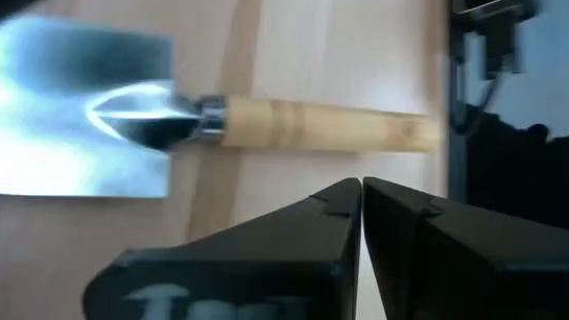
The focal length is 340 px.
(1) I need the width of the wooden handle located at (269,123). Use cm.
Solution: 1.5cm
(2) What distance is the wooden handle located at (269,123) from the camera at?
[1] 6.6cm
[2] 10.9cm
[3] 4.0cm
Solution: 2
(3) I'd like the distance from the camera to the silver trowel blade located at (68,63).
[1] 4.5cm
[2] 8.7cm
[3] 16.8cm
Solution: 2
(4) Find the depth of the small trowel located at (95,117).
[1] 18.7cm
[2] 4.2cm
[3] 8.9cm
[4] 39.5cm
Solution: 3
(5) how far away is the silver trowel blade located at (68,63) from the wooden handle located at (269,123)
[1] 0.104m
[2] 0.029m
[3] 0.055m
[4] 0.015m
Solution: 3
